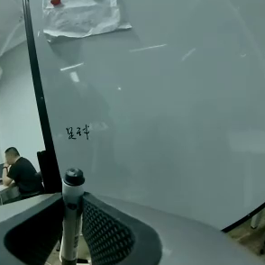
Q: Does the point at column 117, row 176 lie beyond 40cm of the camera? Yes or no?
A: No.
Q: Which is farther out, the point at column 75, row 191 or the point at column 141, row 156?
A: point at column 141, row 156
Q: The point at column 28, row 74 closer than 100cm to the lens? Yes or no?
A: No.
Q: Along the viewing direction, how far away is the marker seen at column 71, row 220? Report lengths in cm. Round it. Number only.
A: 9
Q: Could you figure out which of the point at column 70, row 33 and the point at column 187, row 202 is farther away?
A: point at column 187, row 202
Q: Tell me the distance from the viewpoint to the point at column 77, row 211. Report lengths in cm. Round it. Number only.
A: 10
